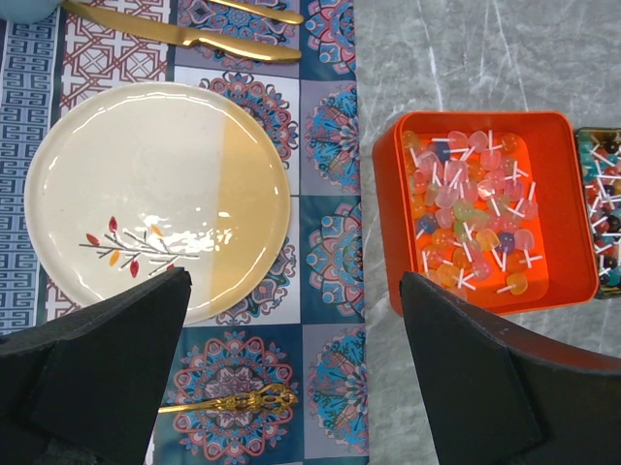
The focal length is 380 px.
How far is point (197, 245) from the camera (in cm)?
32.1
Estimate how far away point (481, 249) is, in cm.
38.0
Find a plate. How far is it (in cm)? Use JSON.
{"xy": [156, 176], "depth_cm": 32.0}
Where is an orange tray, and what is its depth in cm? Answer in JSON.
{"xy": [566, 280], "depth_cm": 37.8}
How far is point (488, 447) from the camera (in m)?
0.078
